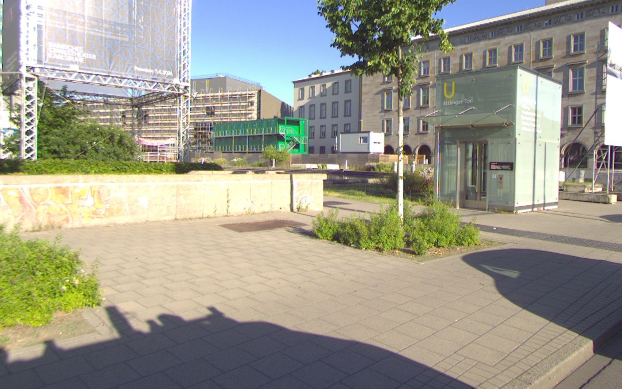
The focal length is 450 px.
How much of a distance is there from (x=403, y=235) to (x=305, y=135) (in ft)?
234

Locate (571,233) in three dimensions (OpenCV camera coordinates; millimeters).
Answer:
(5330, 766, 9225)

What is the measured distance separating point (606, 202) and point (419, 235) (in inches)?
532

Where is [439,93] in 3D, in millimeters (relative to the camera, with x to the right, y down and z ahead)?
(4332, -3262, 14936)

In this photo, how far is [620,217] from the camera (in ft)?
41.8

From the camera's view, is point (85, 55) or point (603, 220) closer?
point (603, 220)

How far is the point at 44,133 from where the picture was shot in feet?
49.8

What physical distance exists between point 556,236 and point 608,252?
126 centimetres

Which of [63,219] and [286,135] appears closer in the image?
[63,219]

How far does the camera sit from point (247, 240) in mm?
7478

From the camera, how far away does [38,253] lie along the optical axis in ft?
20.1

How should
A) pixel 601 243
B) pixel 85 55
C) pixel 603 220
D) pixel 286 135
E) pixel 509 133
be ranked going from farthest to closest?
1. pixel 286 135
2. pixel 85 55
3. pixel 509 133
4. pixel 603 220
5. pixel 601 243

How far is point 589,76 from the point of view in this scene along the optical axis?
50777 mm

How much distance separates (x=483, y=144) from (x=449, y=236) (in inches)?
308

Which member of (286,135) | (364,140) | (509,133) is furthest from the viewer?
(286,135)

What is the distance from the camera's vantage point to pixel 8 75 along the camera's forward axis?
1529cm

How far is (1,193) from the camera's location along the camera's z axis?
7.56 metres

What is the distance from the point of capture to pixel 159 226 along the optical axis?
8487mm

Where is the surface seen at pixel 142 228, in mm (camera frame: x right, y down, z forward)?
(-3015, 581, 8205)

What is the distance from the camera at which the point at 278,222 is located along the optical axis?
9.37 metres

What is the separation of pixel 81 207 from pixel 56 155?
26.4 feet

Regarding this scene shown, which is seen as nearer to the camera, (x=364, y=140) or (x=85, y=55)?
(x=85, y=55)

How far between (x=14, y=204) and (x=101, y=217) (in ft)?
4.63
